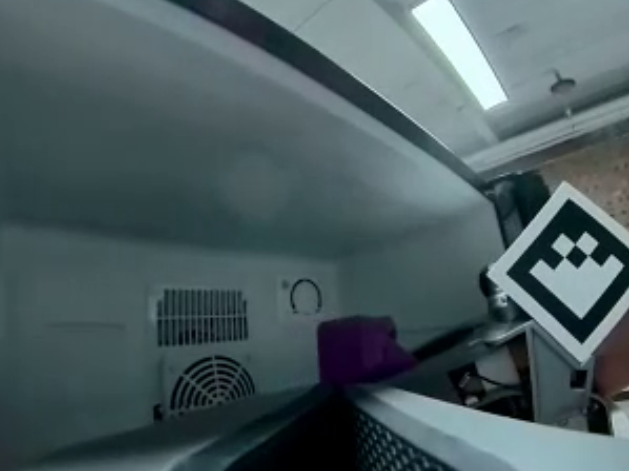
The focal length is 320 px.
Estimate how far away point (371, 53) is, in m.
2.060
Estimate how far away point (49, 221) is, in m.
0.178
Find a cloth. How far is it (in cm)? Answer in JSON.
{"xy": [356, 347], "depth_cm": 20.6}
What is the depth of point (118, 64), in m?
0.083
